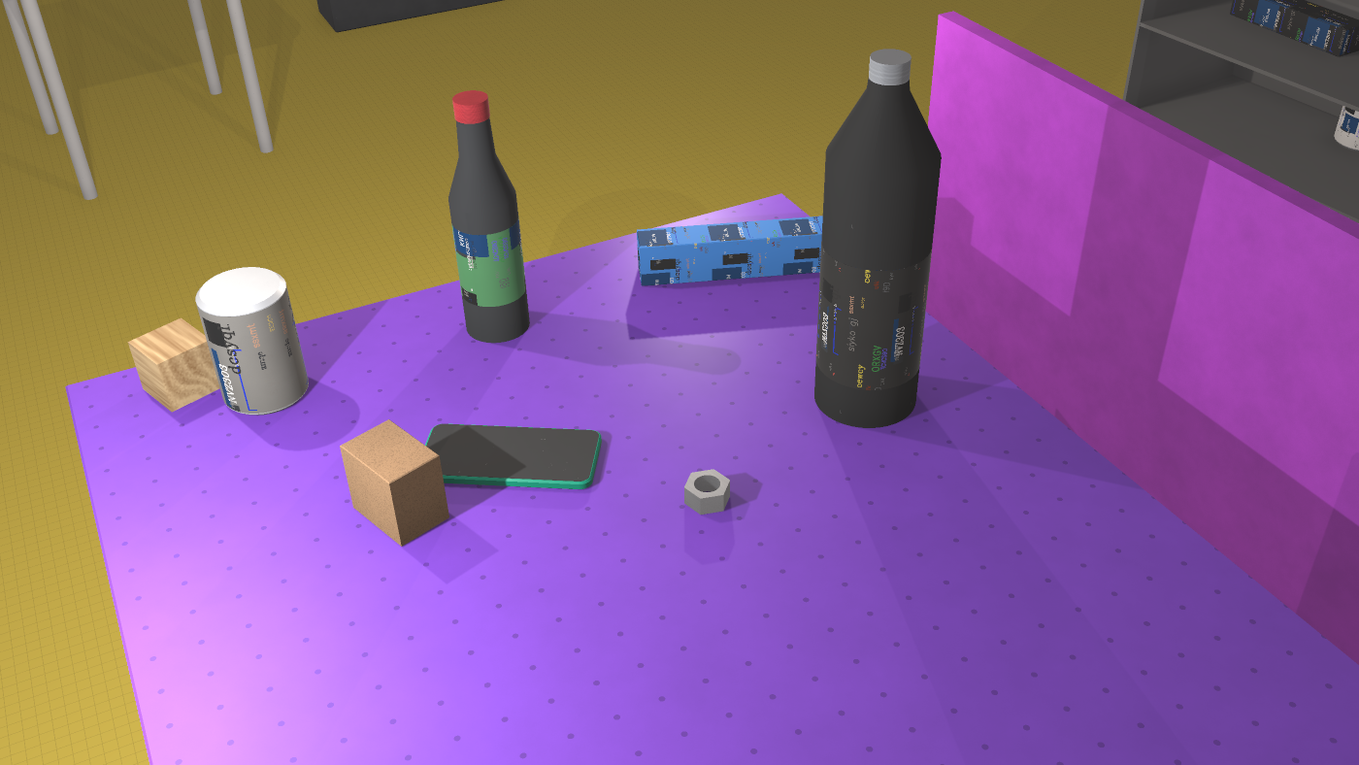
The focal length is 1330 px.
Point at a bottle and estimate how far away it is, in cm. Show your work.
Position in the image: (876, 251)
Endpoints: (822, 232), (931, 243)
Size in the image = √((931 - 822)² + (243 - 232)²) = 110 px
Physical size ≈ 8.5 cm
Depth = focal length · physical size / size in the image = 1330 · 8.5 / 110 = 102.8 cm
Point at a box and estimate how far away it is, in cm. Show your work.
Position in the image: (395, 482)
Endpoints: (368, 430), (424, 532)
Size in the image = √((424 - 368)² + (532 - 430)²) = 116 px
Physical size ≈ 9.0 cm
Depth = focal length · physical size / size in the image = 1330 · 9.0 / 116 = 103.2 cm
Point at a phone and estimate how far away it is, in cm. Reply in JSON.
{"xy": [515, 455], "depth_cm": 108.8}
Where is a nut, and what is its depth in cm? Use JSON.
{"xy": [707, 499], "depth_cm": 102.9}
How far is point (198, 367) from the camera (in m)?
1.162
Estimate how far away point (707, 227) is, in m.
1.313
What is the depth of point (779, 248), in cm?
130.2
